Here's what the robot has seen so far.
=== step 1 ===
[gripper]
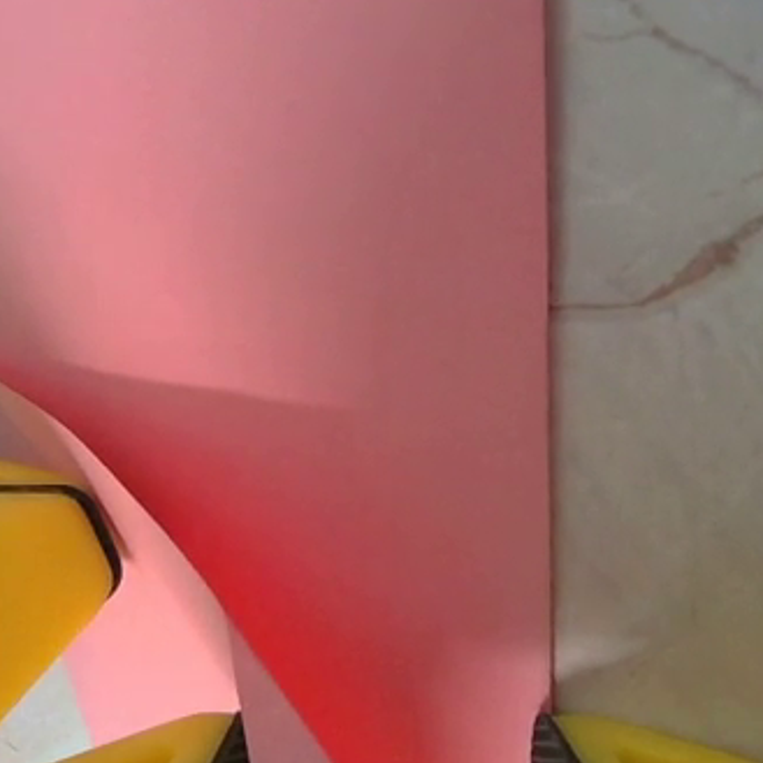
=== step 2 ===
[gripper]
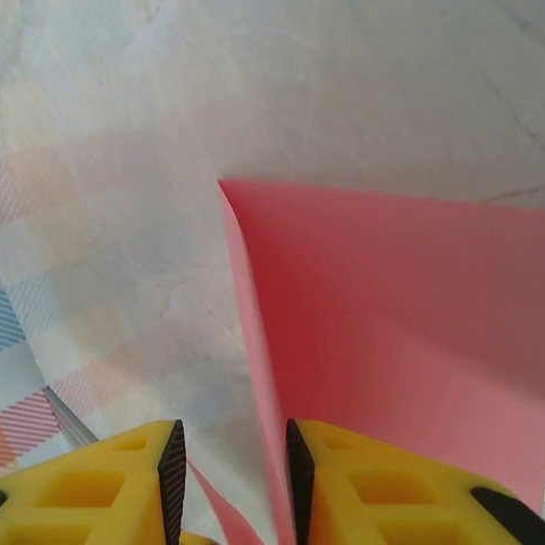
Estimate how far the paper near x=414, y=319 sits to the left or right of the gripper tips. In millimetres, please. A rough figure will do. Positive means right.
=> 42
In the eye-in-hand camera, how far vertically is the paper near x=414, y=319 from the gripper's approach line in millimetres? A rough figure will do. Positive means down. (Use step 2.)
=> -17
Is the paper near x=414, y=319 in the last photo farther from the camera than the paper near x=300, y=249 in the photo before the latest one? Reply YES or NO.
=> YES
